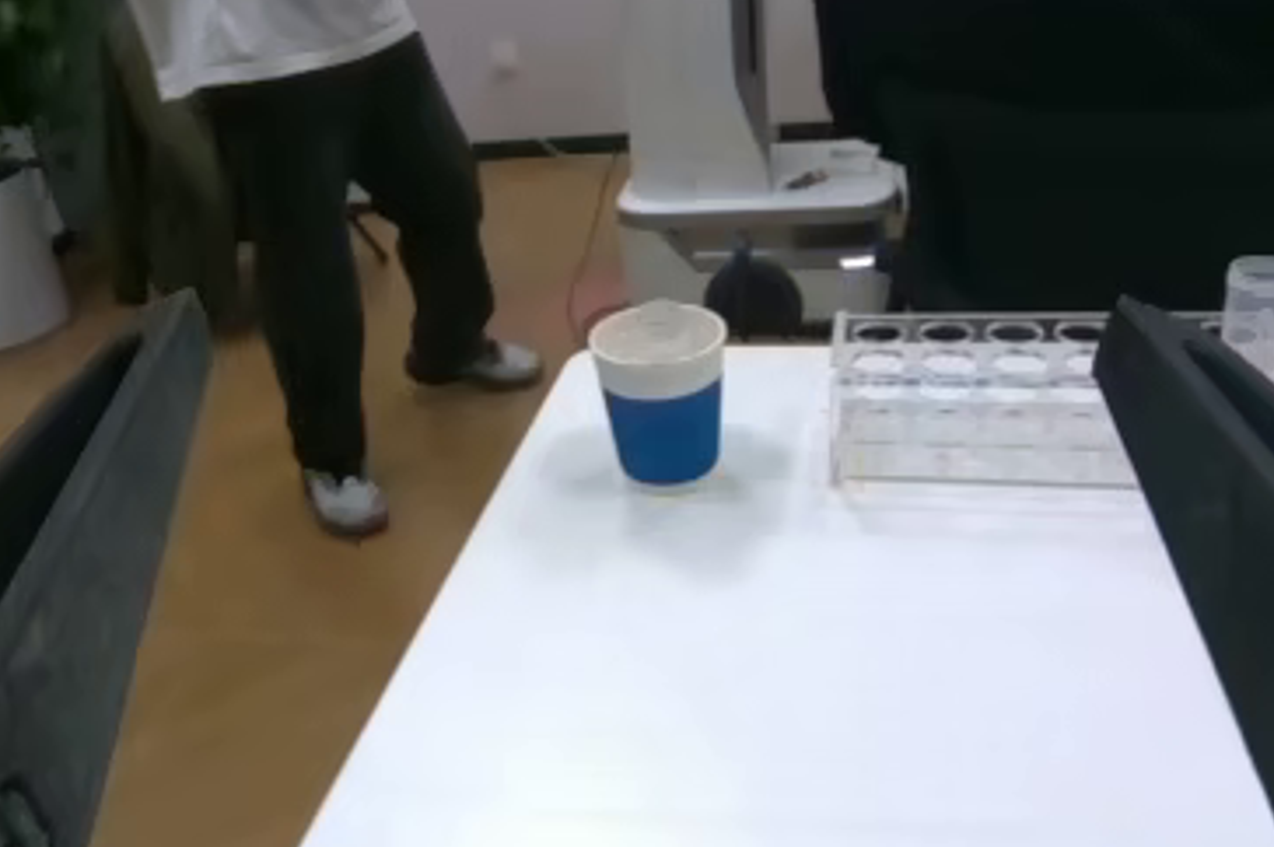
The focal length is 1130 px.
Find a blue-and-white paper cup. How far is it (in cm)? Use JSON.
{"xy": [659, 344], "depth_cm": 66.1}
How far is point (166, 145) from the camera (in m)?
2.44
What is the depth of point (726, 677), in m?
0.52
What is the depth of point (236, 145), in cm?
174.5
